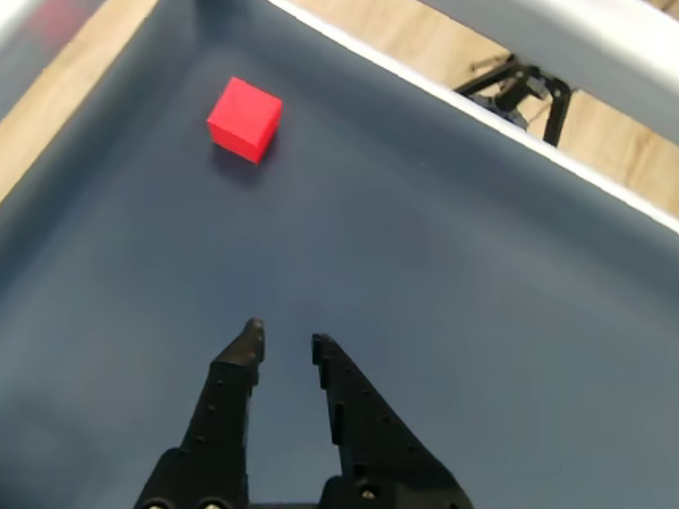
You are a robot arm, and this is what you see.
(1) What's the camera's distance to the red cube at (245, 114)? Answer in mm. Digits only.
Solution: 223
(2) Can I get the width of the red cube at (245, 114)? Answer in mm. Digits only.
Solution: 36
